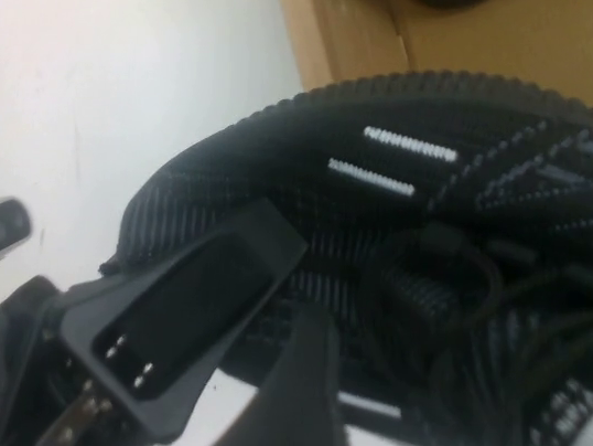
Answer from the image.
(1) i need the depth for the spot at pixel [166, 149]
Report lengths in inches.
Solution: 22.7 inches or so.
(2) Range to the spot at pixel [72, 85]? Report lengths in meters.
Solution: Estimated at 0.659 meters.
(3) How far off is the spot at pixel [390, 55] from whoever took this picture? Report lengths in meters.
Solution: The spot at pixel [390, 55] sits about 0.418 meters away.
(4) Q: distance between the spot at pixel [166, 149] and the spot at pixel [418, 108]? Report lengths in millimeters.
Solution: The distance is about 440 millimeters.
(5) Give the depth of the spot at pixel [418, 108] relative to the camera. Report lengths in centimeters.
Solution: Depth: 16.2 centimeters.
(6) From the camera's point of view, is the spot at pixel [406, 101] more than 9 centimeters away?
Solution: Yes.
